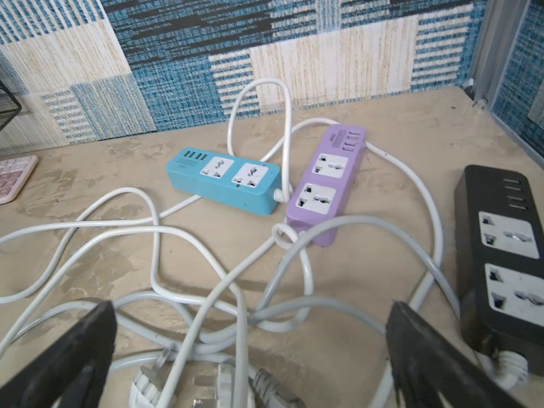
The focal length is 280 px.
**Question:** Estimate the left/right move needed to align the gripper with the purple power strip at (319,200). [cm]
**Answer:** 6.7 cm to the right

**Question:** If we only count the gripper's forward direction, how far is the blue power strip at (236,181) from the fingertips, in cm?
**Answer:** approx. 22.0 cm

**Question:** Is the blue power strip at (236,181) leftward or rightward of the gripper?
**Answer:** left

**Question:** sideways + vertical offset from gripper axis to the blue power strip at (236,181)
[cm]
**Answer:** 2.1 cm to the left / 7.6 cm down

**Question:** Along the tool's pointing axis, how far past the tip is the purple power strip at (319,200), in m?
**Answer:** approx. 0.181 m

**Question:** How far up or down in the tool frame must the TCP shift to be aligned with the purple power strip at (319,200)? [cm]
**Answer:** 7.4 cm down

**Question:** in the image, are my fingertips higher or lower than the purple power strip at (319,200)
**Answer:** lower

